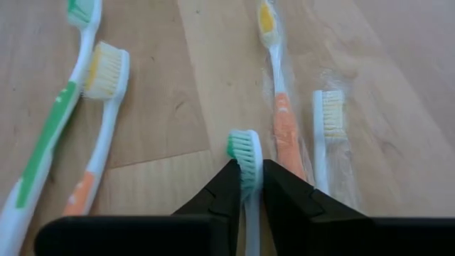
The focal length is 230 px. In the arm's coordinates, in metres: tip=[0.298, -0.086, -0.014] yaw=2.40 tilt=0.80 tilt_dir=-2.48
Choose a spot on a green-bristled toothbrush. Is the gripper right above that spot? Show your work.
Green-bristled toothbrush: pixel (245, 152)
Going straight down, the gripper lands at: (249, 168)
Gap right in the image ≈ -0.002 m
Gap up in the image ≈ 0.008 m
Image right, in the arm's axes = (cos(yaw), sin(yaw)) = (cos(2.40), sin(2.40)) = (-0.737, 0.675)
Image up, in the arm's axes = (-sin(yaw), cos(yaw)) = (-0.675, -0.737)
Move = gap right * image right + gap up * image up = -0.002 * (-0.737, 0.675) + 0.008 * (-0.675, -0.737) = (-0.004, -0.007) m
Goal = tip + move = (0.298, -0.086) + (-0.004, -0.007) = (0.294, -0.093) m
Length of the move = sqrt((-0.004)^2 + (-0.007)^2) = 0.008 m
Lined up (within 0.02 m)? 0.008 < 0.02, so yes
